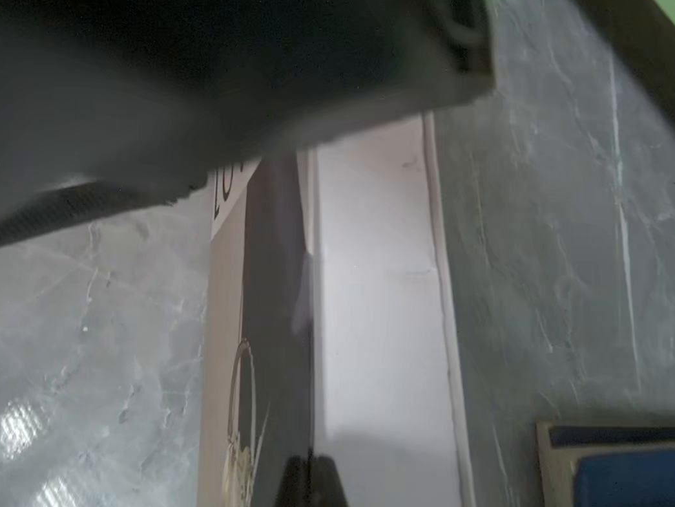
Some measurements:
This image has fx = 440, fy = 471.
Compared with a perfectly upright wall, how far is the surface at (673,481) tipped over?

~84 degrees

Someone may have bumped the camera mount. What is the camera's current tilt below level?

~72 degrees

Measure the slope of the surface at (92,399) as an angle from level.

~0 degrees

